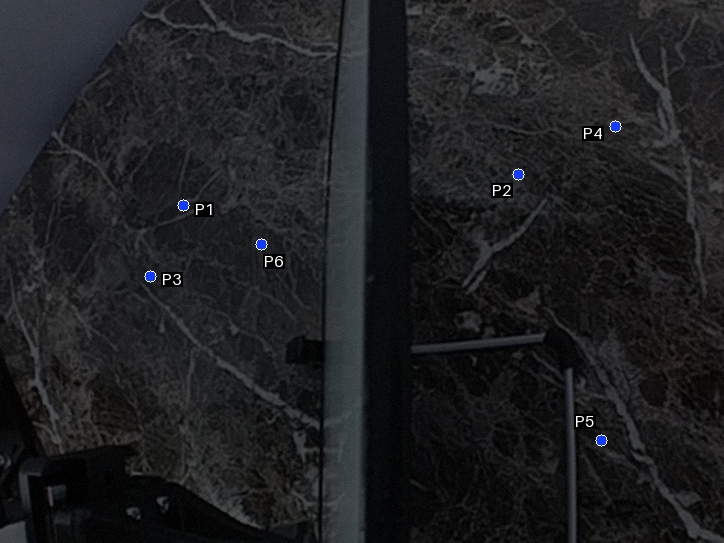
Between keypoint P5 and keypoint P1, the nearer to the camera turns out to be keypoint P5.
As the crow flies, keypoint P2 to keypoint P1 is 265 mm.
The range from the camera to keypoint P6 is 441 mm.
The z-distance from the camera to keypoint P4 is 345 mm.
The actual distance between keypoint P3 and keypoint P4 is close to 358 mm.
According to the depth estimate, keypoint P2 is 367 mm from the camera.
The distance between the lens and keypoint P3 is 486 mm.
